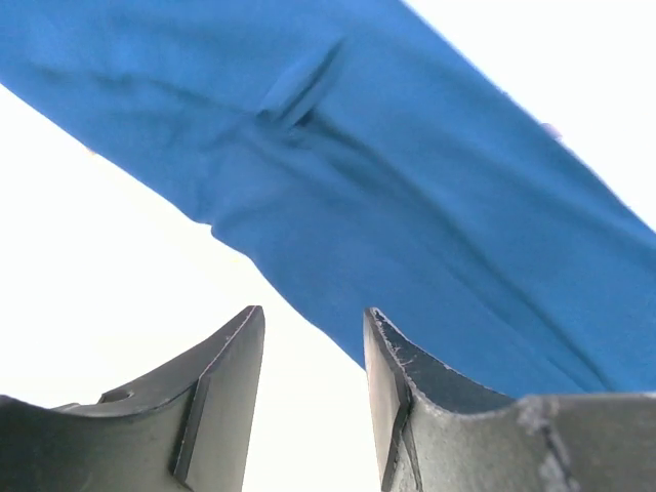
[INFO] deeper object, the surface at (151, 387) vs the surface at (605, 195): The surface at (605, 195)
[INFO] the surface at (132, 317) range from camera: 25.4 cm
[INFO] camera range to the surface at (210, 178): 26.4 cm
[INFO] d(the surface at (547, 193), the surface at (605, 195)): 4.5 cm
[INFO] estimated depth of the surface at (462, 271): 27.8 cm
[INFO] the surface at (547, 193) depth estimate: 28.9 cm
